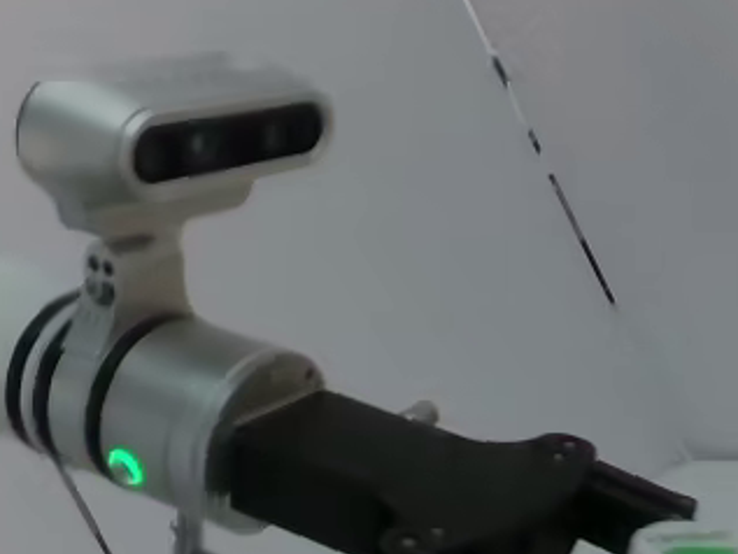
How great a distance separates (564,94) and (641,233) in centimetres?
11.0

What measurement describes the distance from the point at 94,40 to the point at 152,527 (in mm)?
321

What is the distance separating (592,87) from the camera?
3.061 feet

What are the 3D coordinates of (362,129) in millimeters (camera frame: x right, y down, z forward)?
(-5, -104, 1001)

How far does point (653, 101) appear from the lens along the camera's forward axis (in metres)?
0.880

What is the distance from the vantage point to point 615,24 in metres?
0.878

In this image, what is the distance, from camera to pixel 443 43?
101.9 centimetres

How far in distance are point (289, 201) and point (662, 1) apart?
0.297 m

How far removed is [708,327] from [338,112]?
0.296 meters

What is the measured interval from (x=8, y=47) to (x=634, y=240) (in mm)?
431

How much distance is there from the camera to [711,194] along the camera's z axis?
2.862 ft

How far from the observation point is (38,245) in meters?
0.939

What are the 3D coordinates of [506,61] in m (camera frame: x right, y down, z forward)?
(0.099, -0.154, 1.015)

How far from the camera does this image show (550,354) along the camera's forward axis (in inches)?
40.60

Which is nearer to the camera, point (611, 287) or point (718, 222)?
point (718, 222)

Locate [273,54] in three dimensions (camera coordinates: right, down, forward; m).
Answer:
(-0.064, -0.152, 0.986)

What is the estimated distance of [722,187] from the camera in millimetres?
856

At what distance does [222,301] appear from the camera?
96.8cm

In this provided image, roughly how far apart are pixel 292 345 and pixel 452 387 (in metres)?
0.121
